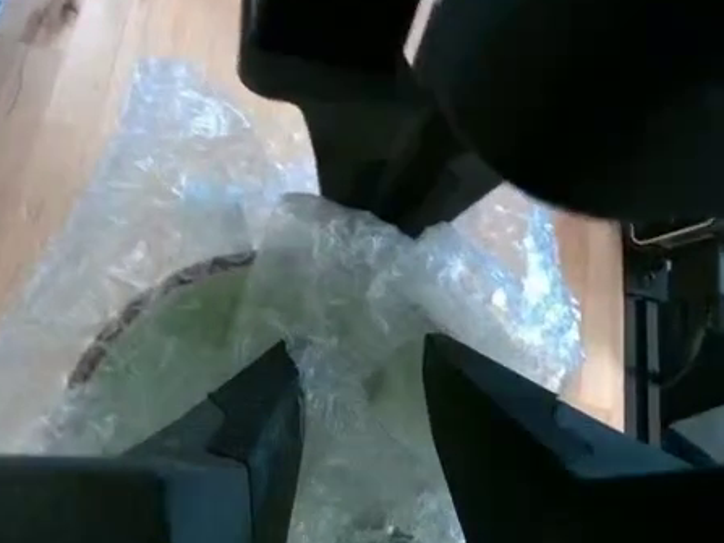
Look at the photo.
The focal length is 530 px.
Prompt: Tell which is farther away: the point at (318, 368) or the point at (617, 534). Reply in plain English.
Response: In terms of distance to the camera, between the point at (318, 368) and the point at (617, 534) the larger belongs to the point at (318, 368).

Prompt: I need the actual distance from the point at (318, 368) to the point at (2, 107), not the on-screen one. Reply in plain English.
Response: A string stretched from the point at (318, 368) to the point at (2, 107) would measure 7.3 inches.

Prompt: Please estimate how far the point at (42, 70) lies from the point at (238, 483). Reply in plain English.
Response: The Euclidean distance from the point at (42, 70) to the point at (238, 483) measures 8.6 inches.

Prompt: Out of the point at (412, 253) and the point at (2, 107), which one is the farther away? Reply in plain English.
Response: When the point at (412, 253) and the point at (2, 107) are compared by camera distance, the farther is the point at (2, 107).

